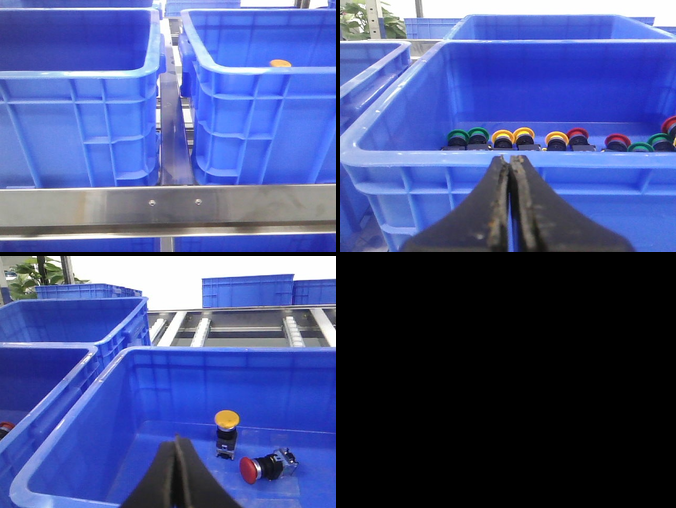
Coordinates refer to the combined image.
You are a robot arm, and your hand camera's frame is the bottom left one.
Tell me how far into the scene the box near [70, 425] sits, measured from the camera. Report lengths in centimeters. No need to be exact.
34
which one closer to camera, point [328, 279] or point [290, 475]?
point [290, 475]
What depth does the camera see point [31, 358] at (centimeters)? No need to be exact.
57
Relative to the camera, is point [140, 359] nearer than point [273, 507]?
no
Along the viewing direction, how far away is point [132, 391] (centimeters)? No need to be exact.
53
